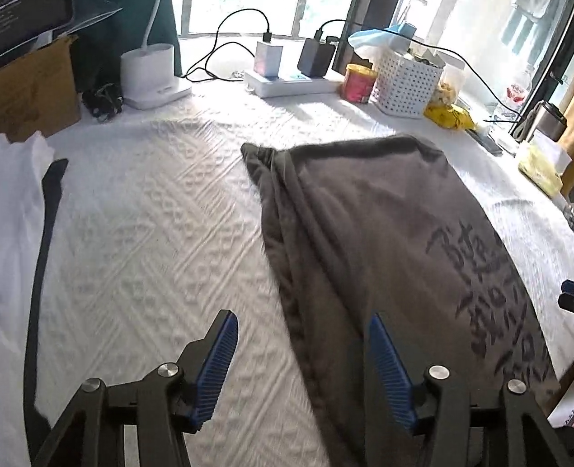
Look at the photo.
(1) Is the surface at x=99, y=139 further away from the camera than the surface at x=538, y=214?
Solution: No
(2) The surface at x=91, y=343: less than 8cm from camera?
Solution: No
(3) Going by depth from the camera, is the surface at x=212, y=320 the nearer one relative to the surface at x=359, y=431?
Solution: No
(4) Guess how far the surface at x=435, y=323 is from the lens. Report lengths in cm. Round it.
Solution: 17
